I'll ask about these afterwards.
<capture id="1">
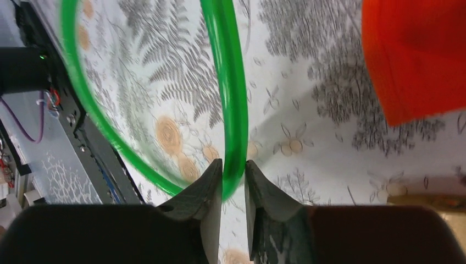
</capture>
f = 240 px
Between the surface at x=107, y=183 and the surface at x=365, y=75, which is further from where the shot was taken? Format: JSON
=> {"value": "surface at x=107, y=183"}
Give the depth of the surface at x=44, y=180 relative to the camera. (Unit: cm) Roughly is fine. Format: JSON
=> {"value_cm": 59}
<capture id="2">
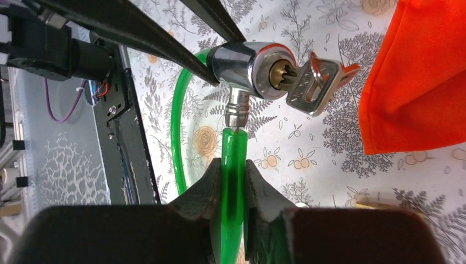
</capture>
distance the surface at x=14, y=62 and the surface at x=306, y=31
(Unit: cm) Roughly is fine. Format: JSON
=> {"value_cm": 37}
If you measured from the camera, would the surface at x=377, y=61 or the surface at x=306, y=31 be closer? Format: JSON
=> {"value": "surface at x=377, y=61"}
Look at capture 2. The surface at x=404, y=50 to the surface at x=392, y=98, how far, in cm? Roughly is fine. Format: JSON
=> {"value_cm": 4}
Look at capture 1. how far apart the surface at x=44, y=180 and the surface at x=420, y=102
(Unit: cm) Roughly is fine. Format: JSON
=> {"value_cm": 76}
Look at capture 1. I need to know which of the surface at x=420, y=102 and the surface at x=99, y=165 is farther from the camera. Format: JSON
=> {"value": "surface at x=99, y=165"}
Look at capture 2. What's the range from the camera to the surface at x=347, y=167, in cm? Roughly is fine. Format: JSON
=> {"value_cm": 22}
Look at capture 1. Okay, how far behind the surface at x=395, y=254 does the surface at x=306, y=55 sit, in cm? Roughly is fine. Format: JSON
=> {"value_cm": 11}
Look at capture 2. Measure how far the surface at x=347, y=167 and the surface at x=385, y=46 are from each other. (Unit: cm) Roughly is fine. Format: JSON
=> {"value_cm": 11}
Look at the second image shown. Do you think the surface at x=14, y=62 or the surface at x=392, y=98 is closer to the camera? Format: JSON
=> {"value": "surface at x=392, y=98"}
